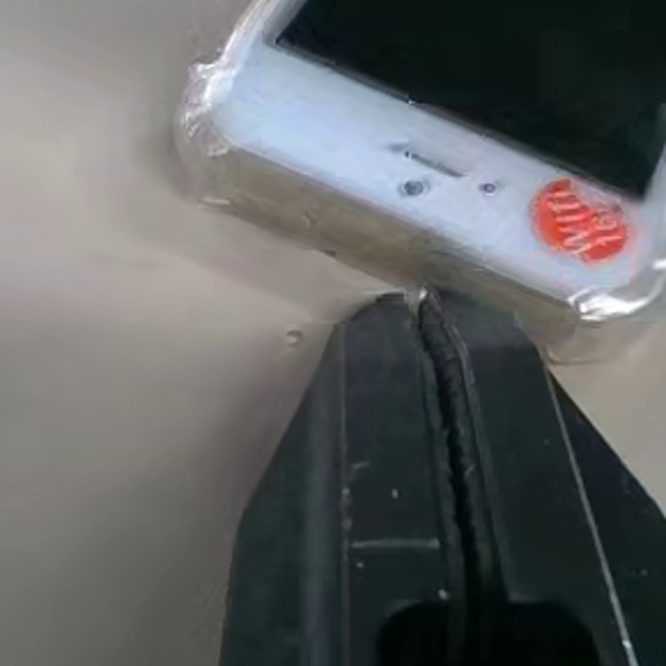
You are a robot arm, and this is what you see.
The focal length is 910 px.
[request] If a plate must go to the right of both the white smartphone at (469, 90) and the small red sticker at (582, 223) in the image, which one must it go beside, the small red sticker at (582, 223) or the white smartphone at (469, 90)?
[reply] the small red sticker
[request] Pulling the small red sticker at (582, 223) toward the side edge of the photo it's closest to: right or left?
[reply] right
